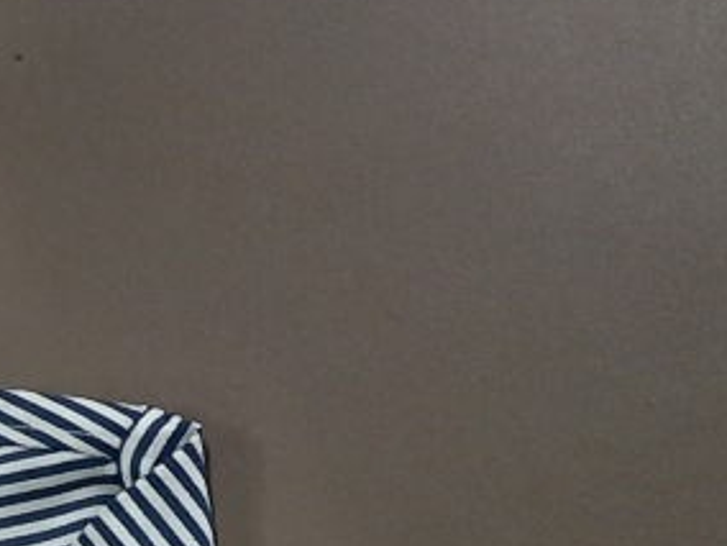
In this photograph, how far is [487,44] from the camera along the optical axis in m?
0.328

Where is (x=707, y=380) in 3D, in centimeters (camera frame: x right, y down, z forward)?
(8.1, 2.6, 29.3)

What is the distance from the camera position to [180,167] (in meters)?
0.342

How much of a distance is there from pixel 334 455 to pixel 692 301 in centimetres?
9.6

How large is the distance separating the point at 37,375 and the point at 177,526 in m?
0.068

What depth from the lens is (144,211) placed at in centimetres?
34.2

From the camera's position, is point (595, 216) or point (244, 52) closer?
point (595, 216)

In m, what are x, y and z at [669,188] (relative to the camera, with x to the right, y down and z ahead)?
(0.074, -0.020, 0.307)

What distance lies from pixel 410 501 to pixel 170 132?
0.419 ft

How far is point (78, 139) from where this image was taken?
1.158ft

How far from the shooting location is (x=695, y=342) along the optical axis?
29.6 cm

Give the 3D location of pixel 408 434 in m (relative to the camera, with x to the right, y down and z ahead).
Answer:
(0.012, 0.042, 0.307)

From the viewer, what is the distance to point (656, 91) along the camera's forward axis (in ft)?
1.029

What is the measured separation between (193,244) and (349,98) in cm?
5.9

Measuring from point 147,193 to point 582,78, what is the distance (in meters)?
0.123

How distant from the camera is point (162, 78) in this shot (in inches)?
13.79

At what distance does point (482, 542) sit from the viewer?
296 millimetres

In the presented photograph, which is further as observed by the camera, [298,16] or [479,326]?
[298,16]

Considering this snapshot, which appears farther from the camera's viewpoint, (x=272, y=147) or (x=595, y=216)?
(x=272, y=147)

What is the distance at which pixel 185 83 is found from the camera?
0.348 meters
